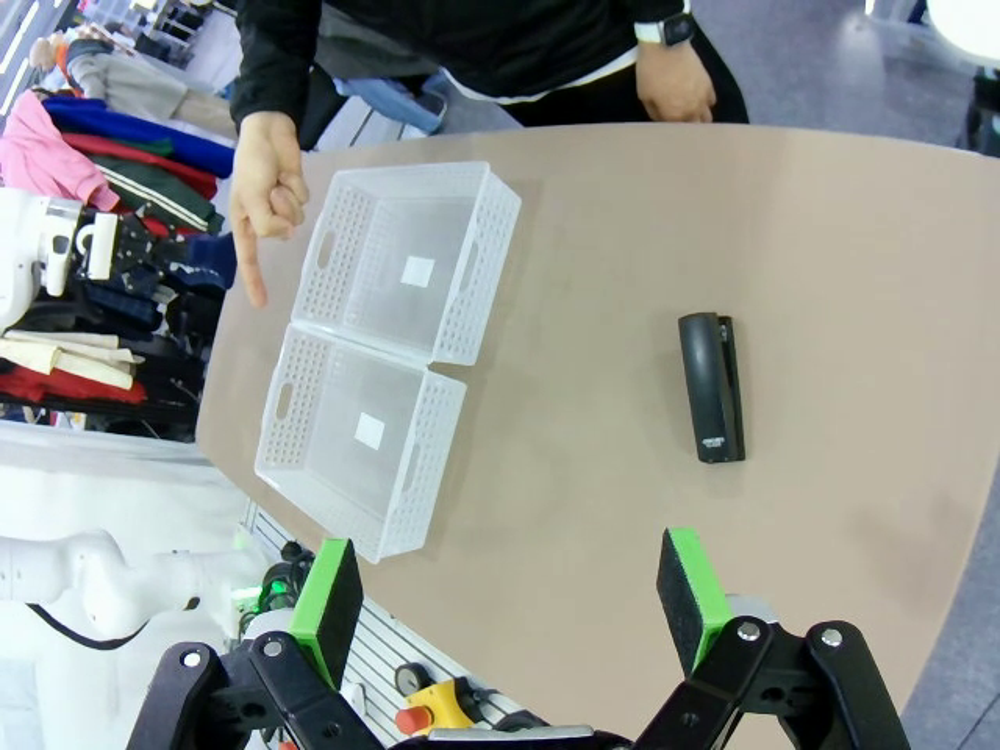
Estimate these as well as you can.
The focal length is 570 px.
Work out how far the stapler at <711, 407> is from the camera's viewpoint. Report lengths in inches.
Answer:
16.0 in, roughly.
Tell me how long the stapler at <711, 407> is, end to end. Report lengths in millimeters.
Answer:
113 mm.
